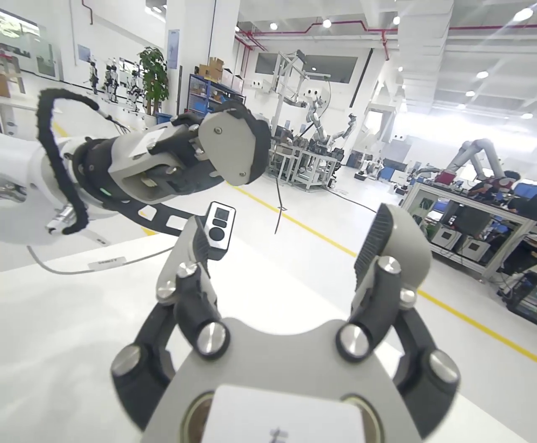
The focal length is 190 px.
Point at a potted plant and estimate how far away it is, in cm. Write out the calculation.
Location: (152, 59)
Opposite edges: (143, 82), (166, 78)
Size in the image = √((166 - 143)² + (82 - 78)²) = 23 px
True size ≈ 45.5 cm
Distance from the camera = focal length · true size / size in the image = 190 · 45.5 / 23 = 375.9 cm
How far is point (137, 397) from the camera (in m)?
0.055
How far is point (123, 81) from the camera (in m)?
5.271
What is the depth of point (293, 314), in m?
0.414
